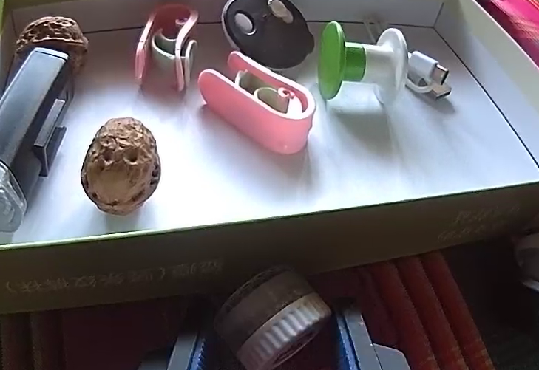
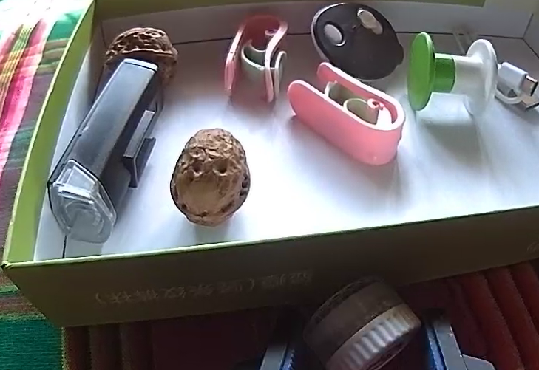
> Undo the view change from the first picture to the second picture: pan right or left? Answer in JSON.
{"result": "right"}
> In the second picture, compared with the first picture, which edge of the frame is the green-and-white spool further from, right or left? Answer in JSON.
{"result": "left"}
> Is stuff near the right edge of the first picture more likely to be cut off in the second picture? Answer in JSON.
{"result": "yes"}
